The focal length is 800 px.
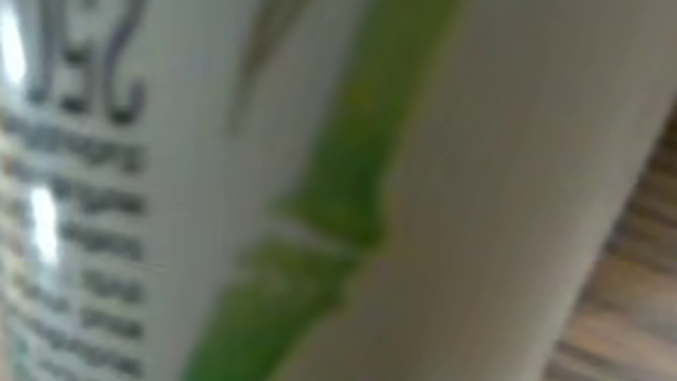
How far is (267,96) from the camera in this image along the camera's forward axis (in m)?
0.046

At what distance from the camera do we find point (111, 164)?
0.048 m

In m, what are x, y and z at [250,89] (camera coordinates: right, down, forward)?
(-0.005, -0.006, 0.046)

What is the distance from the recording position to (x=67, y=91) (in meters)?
0.047

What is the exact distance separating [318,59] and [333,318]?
18 mm

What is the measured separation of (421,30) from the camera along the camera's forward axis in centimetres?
4.7

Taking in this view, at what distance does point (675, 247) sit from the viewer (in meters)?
0.078

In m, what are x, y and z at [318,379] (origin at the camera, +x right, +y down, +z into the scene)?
(-0.001, 0.013, 0.055)

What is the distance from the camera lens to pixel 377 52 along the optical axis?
4.7 centimetres

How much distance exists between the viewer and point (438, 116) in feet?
0.165

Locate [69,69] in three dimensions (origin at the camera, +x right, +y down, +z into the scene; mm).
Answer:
(-16, -7, 47)

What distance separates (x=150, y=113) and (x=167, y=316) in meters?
0.014

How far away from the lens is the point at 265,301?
0.051 meters

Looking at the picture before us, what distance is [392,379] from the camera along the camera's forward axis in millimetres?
58
